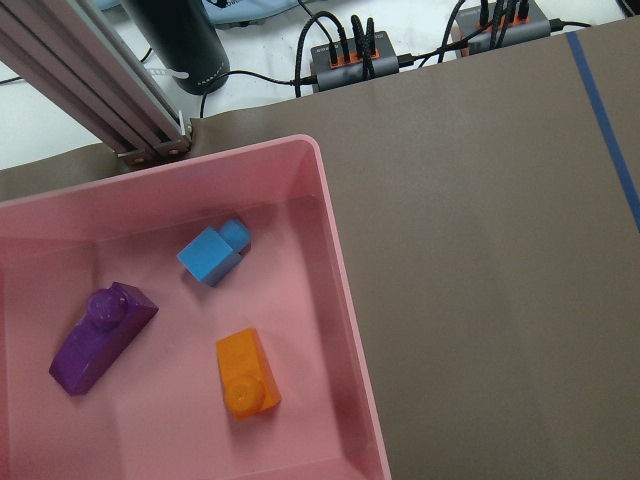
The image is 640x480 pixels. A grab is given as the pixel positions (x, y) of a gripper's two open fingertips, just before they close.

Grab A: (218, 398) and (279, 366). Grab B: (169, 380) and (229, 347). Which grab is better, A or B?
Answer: A

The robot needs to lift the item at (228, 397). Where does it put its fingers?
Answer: [[212, 385], [276, 358]]

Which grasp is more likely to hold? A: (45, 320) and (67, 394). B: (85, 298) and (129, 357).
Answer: B

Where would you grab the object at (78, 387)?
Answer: [[61, 321], [146, 339]]

